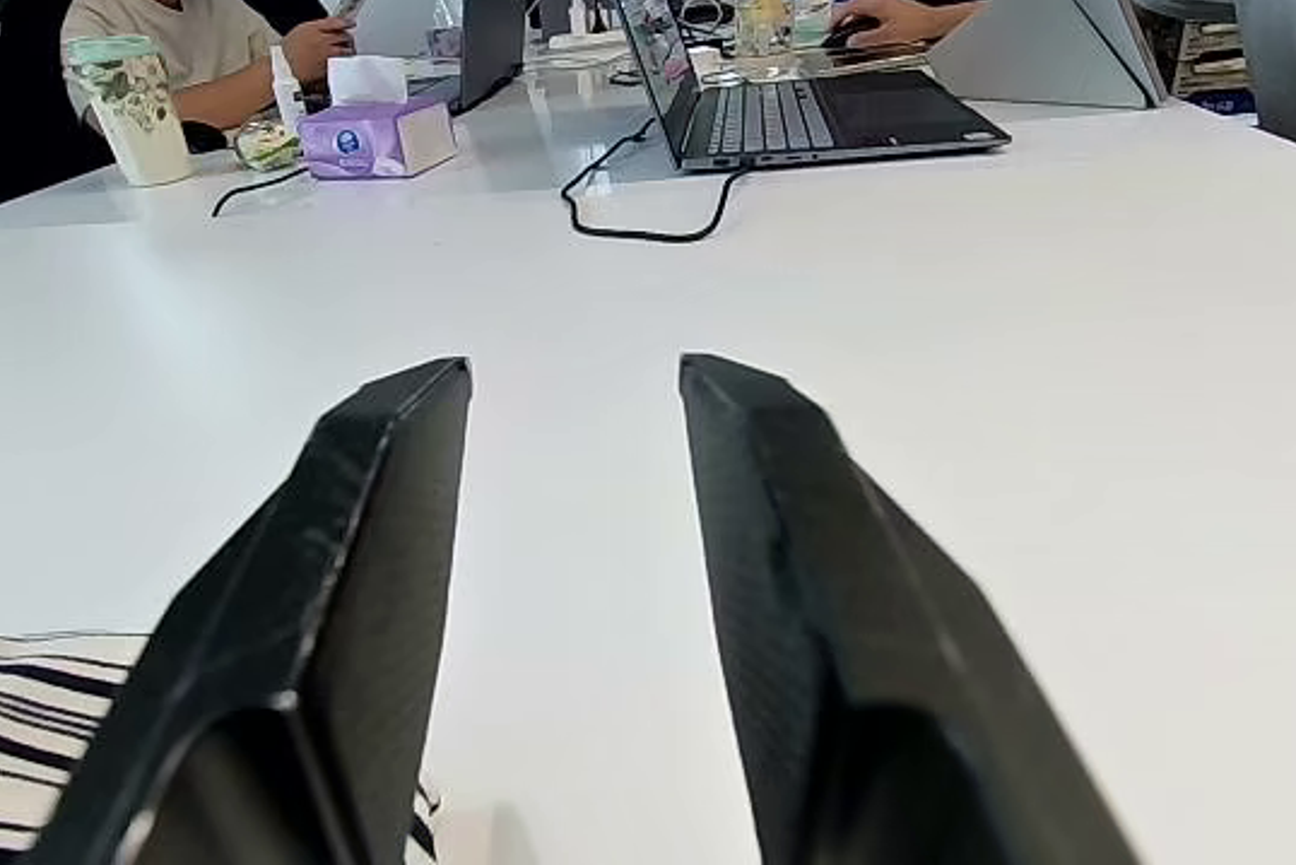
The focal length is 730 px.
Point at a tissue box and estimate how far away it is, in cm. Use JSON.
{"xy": [381, 140], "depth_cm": 71.5}
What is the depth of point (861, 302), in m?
0.37
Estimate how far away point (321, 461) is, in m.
0.07
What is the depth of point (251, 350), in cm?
40.9
